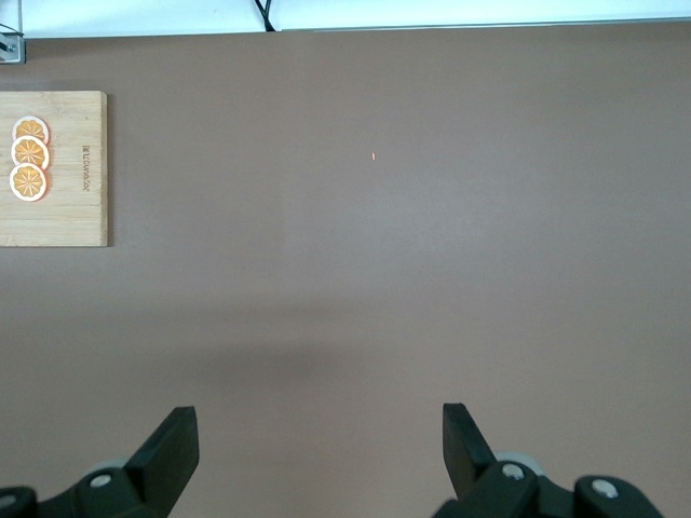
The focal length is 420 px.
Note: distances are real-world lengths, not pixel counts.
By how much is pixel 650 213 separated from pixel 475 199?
0.853ft

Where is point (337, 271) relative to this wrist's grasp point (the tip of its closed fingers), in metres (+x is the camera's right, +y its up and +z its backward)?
(-0.006, 0.044, -0.471)

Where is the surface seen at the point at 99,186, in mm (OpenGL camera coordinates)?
(-380, 114, -634)

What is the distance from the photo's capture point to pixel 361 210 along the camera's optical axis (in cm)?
63.2

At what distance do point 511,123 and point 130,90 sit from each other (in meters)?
0.585

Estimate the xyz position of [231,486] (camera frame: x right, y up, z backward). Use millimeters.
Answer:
(-181, -351, -644)

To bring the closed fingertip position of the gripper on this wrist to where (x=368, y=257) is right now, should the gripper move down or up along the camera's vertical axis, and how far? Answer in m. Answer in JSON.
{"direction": "up", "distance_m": 0.065}

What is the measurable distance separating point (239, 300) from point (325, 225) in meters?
0.176

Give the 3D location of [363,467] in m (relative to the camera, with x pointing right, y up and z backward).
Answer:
(0.023, -0.318, -0.637)

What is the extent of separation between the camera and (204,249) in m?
0.641

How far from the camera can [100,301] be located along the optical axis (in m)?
0.649

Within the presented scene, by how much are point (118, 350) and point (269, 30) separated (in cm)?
54.7

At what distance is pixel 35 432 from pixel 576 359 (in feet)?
2.779

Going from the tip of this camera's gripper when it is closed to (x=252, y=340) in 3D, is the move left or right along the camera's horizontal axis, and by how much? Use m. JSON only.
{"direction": "left", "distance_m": 0.137}

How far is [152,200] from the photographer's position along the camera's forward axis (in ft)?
2.109

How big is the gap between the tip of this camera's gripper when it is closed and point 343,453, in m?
0.530

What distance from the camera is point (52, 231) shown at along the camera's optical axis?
2.097ft

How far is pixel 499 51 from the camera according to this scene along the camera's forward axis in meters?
0.621

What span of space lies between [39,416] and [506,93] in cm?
88.0

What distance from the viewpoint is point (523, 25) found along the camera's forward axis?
61.9 centimetres

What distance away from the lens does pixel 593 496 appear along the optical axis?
3.65 inches

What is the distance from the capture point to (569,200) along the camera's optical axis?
62.0 centimetres
